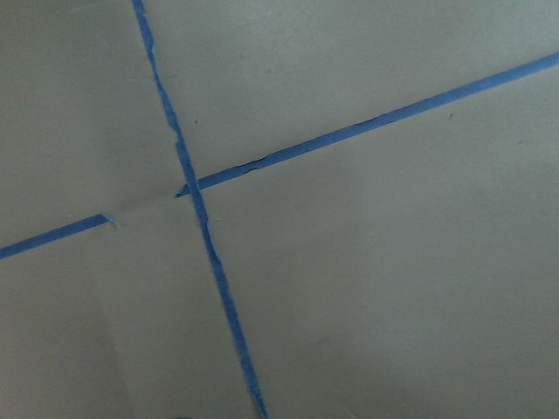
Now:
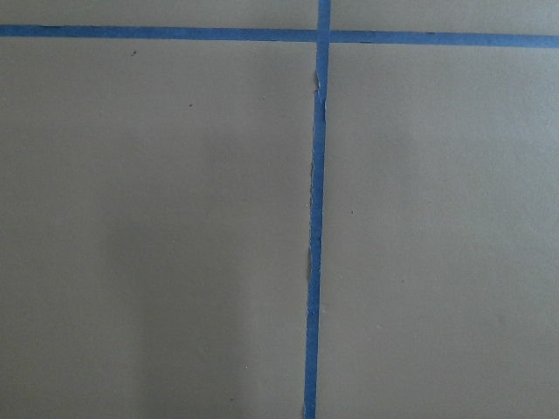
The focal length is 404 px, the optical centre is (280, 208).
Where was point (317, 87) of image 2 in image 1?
out of view
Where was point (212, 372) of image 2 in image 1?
out of view
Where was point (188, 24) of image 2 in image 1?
[487, 75]
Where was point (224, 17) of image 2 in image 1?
[517, 56]
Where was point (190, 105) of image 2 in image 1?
[517, 142]
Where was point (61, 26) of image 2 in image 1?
[373, 118]
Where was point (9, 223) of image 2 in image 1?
[391, 311]
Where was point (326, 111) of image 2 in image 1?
out of view
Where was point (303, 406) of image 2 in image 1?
out of view
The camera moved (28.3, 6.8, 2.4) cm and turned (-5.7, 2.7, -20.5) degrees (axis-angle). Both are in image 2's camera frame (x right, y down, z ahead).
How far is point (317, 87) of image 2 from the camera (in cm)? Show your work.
In image 1: out of view, so can't triangulate
Estimated depth ≈ 33.7 cm
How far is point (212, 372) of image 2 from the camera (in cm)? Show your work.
In image 1: out of view, so can't triangulate
Estimated depth ≈ 34.7 cm
